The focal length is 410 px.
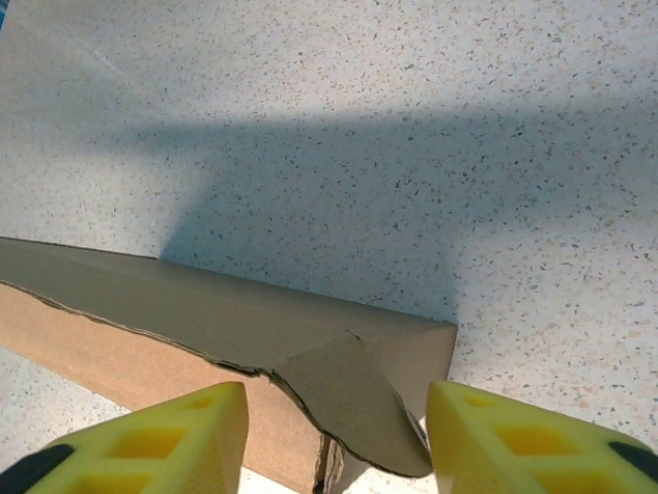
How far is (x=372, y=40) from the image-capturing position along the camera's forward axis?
0.338 metres

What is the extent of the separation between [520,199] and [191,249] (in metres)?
0.279

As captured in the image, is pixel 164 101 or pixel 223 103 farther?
pixel 164 101

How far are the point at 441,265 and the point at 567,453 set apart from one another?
0.216 m

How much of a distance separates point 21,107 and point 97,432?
0.692 metres

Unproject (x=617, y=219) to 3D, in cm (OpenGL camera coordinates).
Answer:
(16.9, 1.6, -23.5)

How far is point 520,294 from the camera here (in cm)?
24.9

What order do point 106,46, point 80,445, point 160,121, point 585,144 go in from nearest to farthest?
point 80,445
point 585,144
point 160,121
point 106,46

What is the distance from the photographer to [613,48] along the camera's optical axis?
0.256m

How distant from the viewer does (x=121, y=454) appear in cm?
6.6

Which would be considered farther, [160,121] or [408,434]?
[160,121]

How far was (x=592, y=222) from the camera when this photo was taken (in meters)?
0.240

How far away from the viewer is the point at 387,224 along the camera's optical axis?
297 mm

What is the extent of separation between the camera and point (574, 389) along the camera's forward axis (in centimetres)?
22.6

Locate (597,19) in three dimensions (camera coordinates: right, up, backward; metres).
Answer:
(0.176, 0.149, -0.264)

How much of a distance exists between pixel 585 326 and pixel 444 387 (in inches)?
7.59

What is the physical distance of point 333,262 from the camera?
12.21 inches

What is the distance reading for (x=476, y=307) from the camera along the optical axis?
0.849 feet

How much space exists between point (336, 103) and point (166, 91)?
216 millimetres

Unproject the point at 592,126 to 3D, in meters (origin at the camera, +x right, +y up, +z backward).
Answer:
(0.165, 0.076, -0.252)

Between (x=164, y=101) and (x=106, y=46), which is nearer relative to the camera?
(x=164, y=101)

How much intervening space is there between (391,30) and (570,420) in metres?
0.334

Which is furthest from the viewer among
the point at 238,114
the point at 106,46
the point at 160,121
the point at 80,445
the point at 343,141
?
the point at 106,46
